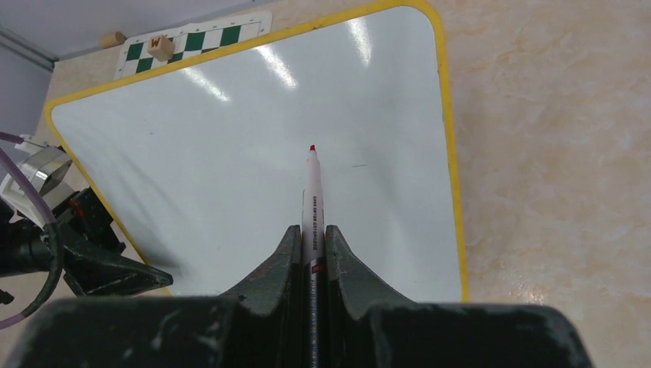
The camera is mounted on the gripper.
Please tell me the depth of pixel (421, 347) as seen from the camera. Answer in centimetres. 3.0 cm
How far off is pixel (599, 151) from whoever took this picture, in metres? 0.332 m
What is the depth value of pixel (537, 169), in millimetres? 347 mm
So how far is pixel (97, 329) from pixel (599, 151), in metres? 0.427 m
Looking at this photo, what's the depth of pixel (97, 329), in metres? 0.031 m
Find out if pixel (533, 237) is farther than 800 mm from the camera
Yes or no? No
